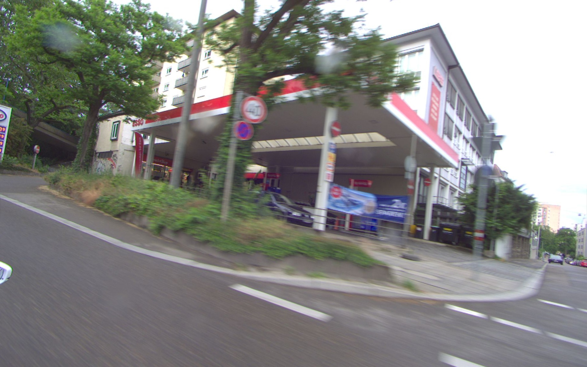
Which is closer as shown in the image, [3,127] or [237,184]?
[237,184]

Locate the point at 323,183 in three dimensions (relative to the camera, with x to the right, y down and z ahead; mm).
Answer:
(1124, -333, 11874)

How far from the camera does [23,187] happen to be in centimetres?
1586

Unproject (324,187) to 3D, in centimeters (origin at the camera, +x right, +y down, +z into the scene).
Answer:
(118, -18, 1184)

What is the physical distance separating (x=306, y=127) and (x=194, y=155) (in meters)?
20.7

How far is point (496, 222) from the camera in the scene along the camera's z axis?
18.1m

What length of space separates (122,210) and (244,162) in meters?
4.55

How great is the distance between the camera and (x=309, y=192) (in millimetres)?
30518

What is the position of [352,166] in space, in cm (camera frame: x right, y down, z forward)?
(523, -218, 2741)

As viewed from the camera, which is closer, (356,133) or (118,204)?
(118,204)

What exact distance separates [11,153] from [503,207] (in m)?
36.3

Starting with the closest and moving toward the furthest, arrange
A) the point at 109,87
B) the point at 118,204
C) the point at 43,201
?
the point at 118,204, the point at 43,201, the point at 109,87

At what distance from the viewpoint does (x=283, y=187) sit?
108ft

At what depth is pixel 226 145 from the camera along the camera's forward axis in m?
7.84

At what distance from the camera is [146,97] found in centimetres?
1600

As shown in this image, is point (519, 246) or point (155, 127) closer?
point (155, 127)

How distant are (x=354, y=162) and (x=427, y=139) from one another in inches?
382

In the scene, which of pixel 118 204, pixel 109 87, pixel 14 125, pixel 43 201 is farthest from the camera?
pixel 14 125

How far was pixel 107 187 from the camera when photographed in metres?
10.8

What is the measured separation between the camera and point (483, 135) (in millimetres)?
8022

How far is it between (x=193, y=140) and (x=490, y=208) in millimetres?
22319

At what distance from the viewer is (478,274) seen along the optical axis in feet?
29.6

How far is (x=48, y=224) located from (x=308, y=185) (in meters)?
24.5
